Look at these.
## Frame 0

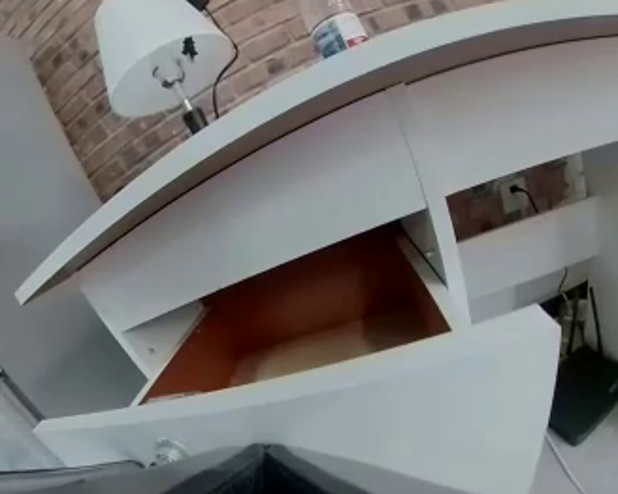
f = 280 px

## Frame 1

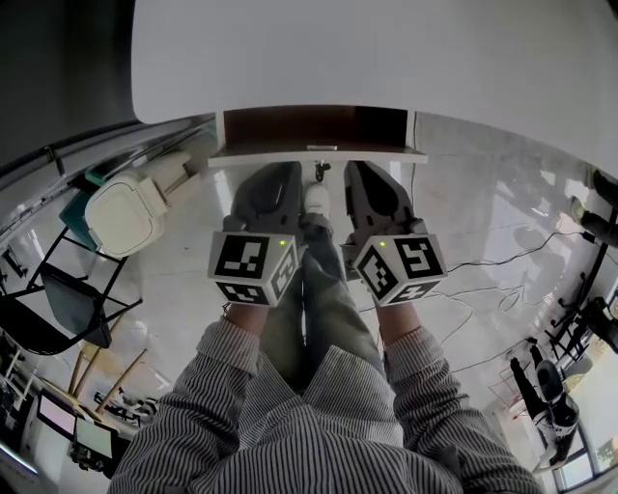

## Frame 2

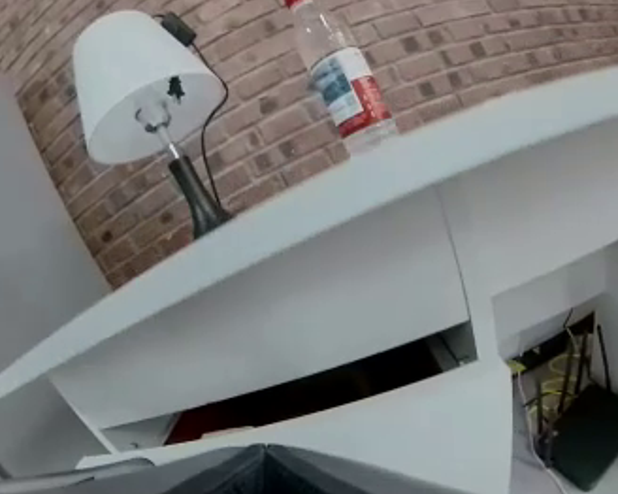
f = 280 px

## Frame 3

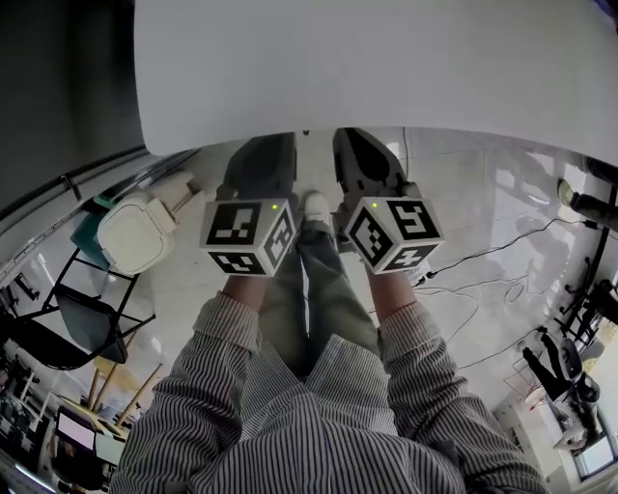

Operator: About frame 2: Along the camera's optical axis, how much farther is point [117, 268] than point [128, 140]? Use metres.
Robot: Estimated 0.294 meters.
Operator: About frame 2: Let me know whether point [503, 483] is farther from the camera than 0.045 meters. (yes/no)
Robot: yes
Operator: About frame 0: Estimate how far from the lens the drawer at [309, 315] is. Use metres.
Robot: It's 0.359 meters away.
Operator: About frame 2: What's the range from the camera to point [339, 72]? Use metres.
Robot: Depth: 0.303 meters.
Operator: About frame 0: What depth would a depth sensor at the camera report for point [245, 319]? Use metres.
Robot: I'd estimate 0.372 meters.
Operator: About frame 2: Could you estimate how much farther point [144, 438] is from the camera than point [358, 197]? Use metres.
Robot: Approximately 0.142 meters.
